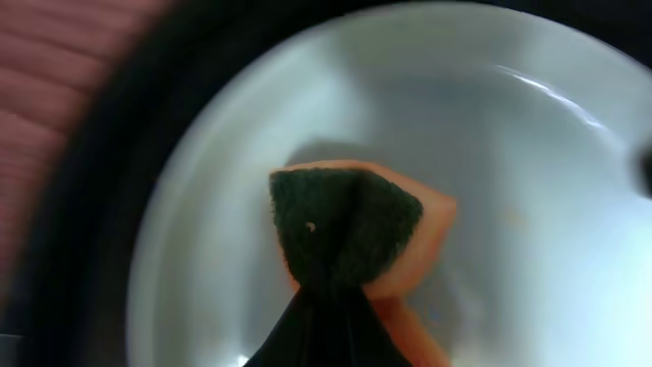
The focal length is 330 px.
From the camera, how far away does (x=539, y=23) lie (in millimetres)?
110

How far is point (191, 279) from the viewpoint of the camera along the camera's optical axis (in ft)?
0.384

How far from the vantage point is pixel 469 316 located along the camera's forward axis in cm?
10.8

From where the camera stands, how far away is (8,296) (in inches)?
4.44

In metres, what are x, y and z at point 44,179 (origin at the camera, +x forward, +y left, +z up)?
(0.123, 0.107, 0.002)

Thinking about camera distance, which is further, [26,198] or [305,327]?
[26,198]

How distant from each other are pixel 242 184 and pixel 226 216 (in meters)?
0.013

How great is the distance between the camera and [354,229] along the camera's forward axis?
0.091 m

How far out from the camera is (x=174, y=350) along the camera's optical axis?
4.44 inches

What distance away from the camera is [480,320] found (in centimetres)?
10.9

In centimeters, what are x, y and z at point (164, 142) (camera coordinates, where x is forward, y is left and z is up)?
(12.2, 6.1, 1.6)

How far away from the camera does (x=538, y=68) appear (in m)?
0.116

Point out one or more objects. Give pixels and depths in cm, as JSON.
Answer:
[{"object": "orange sponge", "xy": [346, 229], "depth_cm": 9.1}, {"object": "plate", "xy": [530, 184], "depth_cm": 11.8}]

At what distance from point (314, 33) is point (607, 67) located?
101 mm

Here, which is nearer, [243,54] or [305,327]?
[305,327]

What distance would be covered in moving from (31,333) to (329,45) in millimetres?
142

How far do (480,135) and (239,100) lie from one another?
9.0 centimetres
